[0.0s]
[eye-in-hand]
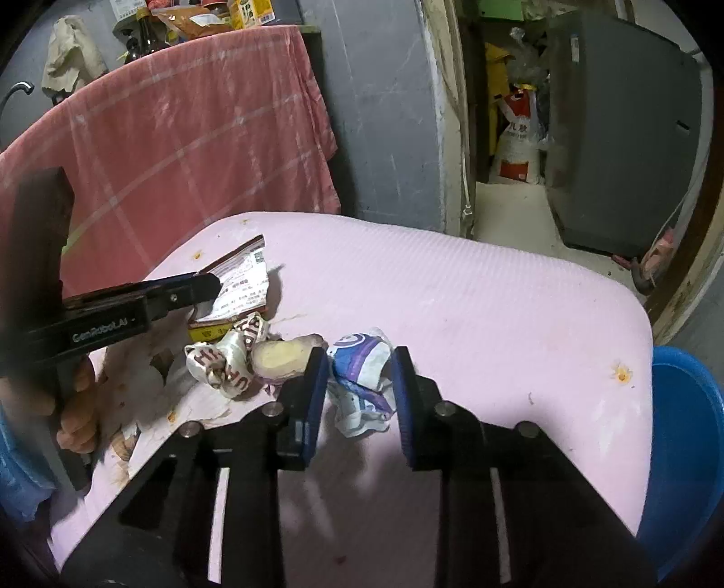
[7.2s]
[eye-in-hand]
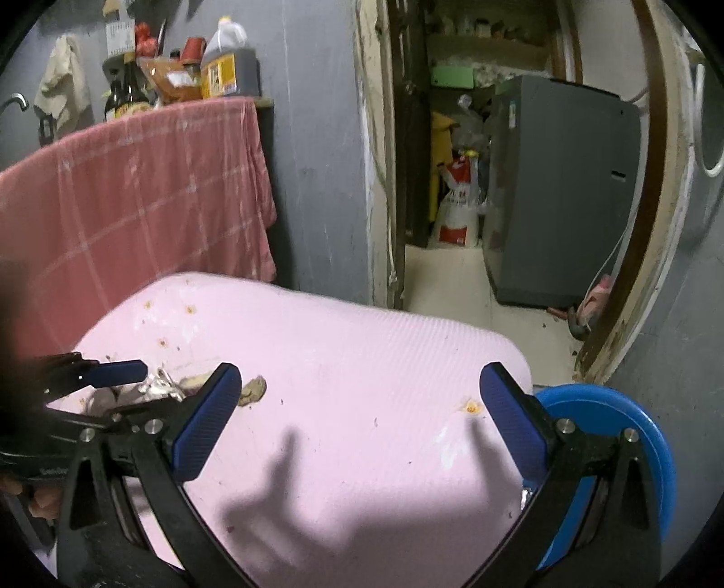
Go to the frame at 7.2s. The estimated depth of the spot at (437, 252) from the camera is 1.394 m.
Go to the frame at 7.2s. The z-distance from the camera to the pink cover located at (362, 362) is 0.198 m.
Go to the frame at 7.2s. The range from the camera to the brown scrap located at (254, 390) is 0.179 m.
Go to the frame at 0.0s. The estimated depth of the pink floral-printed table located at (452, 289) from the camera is 0.164 m.
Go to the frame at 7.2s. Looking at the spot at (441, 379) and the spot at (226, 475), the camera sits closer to the spot at (226, 475).
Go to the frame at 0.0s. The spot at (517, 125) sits 0.989 m from the camera.
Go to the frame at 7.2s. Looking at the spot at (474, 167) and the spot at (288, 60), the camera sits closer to the spot at (288, 60).
